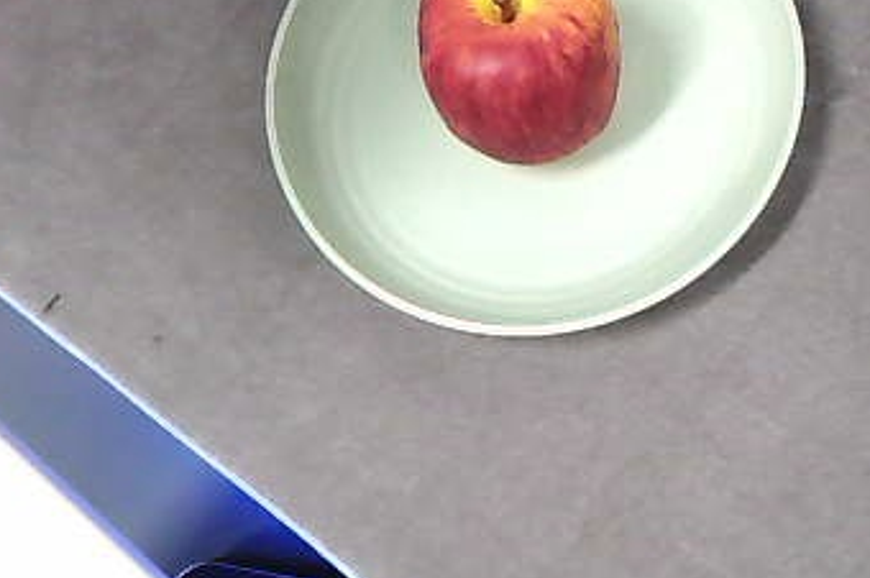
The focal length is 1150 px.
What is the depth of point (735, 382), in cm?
41.6
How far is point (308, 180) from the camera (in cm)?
43.3
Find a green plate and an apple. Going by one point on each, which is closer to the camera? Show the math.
Green plate: at (477, 244), depth ≈ 43.4 cm
Apple: at (515, 19), depth ≈ 39.1 cm
Comparison: 39.1 < 43.4
Closer to the camera: apple
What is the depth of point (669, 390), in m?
0.418
